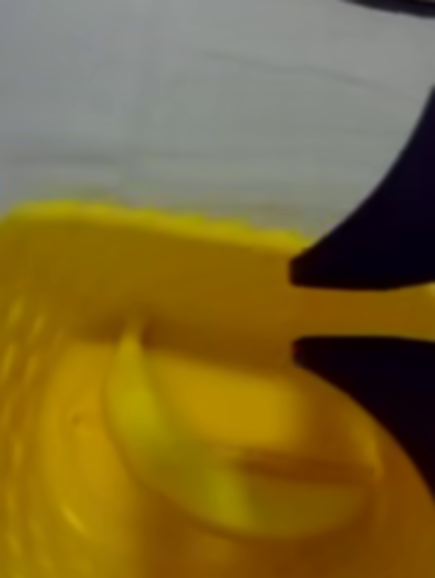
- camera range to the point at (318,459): 295 millimetres
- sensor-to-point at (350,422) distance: 295 millimetres
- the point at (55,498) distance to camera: 296 millimetres
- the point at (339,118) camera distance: 324 millimetres
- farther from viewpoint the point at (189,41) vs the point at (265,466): the point at (189,41)
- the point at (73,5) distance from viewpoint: 364 millimetres
